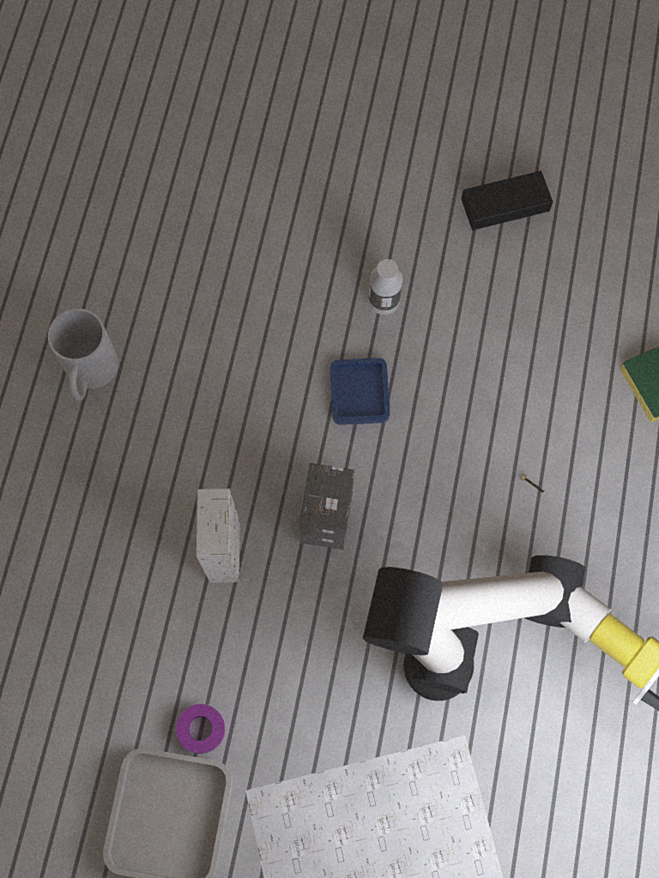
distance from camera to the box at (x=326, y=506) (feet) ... 5
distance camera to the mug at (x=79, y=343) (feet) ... 5
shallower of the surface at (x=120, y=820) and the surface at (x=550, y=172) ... surface at (x=120, y=820)
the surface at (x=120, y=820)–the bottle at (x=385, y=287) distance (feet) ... 3
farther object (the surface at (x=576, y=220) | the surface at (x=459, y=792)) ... surface at (x=576, y=220)
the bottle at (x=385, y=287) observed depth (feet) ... 5
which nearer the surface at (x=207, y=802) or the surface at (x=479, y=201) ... surface at (x=207, y=802)
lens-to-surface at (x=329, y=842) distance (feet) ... 5
